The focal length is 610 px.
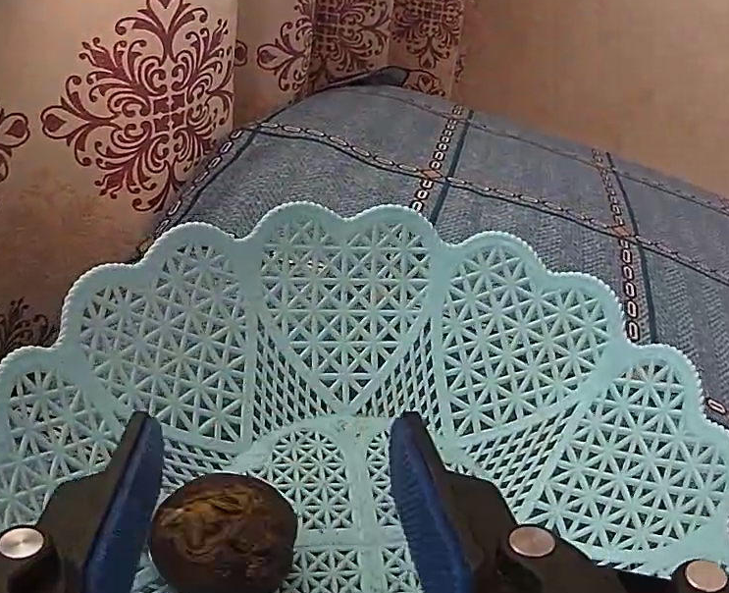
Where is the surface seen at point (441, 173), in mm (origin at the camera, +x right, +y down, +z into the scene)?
(50, -77, 377)

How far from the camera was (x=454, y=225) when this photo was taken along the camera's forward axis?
323 millimetres

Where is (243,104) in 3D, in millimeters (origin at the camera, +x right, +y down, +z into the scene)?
(-88, -144, 431)

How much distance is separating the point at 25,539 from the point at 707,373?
0.30 metres

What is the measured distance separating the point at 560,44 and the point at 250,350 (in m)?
0.98

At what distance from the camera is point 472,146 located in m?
0.42

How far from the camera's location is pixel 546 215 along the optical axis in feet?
1.15

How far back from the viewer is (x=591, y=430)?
0.20 meters

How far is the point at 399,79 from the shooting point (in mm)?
541

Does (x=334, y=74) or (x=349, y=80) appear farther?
(x=334, y=74)

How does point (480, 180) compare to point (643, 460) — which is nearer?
point (643, 460)

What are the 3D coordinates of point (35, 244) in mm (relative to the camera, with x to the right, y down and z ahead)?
(-195, -30, 322)

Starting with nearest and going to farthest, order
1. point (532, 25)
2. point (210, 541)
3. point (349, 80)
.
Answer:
point (210, 541) → point (349, 80) → point (532, 25)

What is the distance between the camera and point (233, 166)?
0.34m

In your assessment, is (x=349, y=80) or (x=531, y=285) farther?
(x=349, y=80)

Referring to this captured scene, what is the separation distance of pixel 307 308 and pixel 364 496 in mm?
73

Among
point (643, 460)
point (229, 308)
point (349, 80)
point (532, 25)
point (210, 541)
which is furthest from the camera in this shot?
point (532, 25)

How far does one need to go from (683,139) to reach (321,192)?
0.94 meters

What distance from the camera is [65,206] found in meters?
0.32

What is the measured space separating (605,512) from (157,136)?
11.37 inches

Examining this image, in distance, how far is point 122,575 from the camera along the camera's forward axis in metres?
0.08

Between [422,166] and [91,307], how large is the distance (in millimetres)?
255

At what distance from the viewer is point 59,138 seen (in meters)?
0.30
